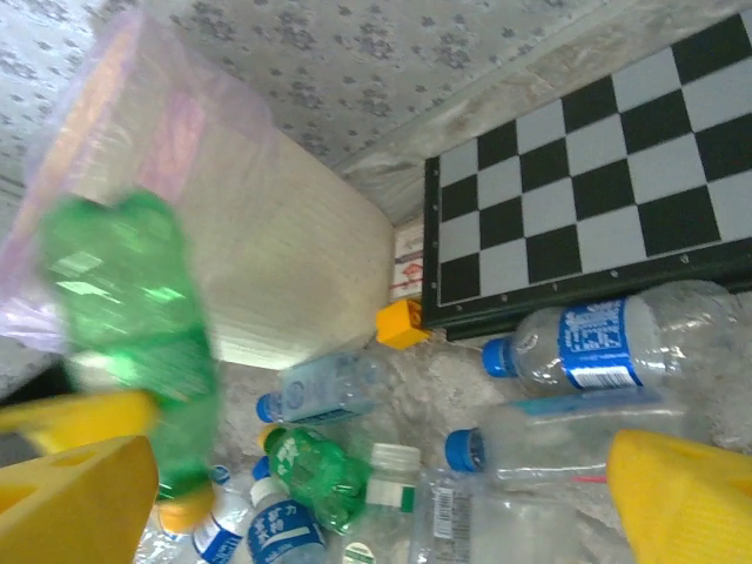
What's the gripper-frame vertical offset between the gripper's line and the green bottle located at (327, 481) in cm? Roughly is fine.
25cm down
Is it a move to the right to line the TCP up with the yellow cube located at (397, 322)? Yes or no?
yes
How far does the hand have to reach forward to get level with the green bottle located at (327, 481) in cm? Roughly is fine.
21cm
What is the Euclidean distance from the gripper fingertips to the chessboard located at (612, 193) in cm? Roughly is fine.
29cm
What's the along-axis gap between the gripper tips and the yellow cube located at (397, 322) in cm? Roughly is fine.
30cm
